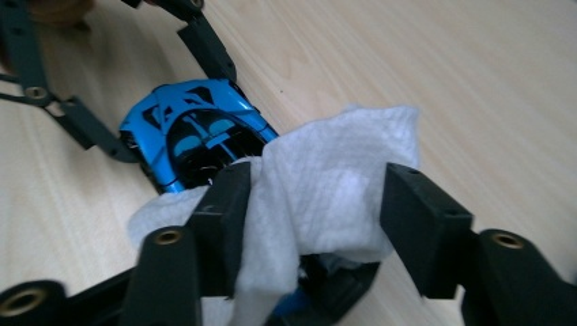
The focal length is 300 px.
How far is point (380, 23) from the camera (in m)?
0.253
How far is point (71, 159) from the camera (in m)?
0.157
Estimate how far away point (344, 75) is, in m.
0.216
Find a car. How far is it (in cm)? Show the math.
Location: (195, 127)
Opposite edges: (142, 167), (244, 96)
Span in pixels = √((244 − 142)² + (167 − 96)²) = 124 px
Real span ≈ 6.4 cm
Depth = focal length × real span / span in pixels = 300 × 6.4 / 124 = 15.5 cm
